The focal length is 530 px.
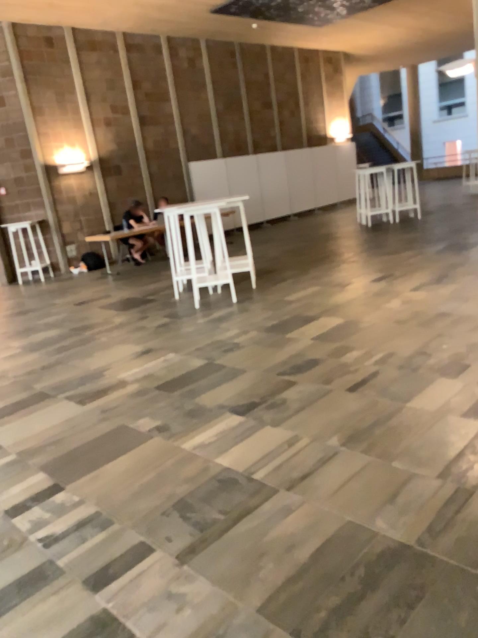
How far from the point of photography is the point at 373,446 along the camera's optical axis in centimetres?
272

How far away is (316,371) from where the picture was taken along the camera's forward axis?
3787mm

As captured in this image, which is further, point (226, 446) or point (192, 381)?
point (192, 381)

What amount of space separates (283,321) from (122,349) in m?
1.54

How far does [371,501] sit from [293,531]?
0.38m

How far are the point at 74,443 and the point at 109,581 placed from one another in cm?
129

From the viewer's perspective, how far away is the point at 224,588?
1.93m

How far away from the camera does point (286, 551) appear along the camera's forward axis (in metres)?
2.06

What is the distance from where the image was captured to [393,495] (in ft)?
7.54

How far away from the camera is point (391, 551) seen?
1.99 meters

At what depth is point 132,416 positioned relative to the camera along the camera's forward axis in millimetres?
3498

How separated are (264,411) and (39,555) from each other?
1.51 m

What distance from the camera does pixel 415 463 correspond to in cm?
250

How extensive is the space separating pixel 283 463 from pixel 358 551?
711mm

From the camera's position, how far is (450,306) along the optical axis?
471 centimetres

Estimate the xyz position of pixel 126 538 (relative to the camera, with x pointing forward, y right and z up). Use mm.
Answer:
(2289, -482, -983)

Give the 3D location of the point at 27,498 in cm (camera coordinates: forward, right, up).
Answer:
(271, -108, -96)

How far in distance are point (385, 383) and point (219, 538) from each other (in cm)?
168

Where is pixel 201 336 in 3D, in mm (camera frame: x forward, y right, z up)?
(4914, -338, -228)
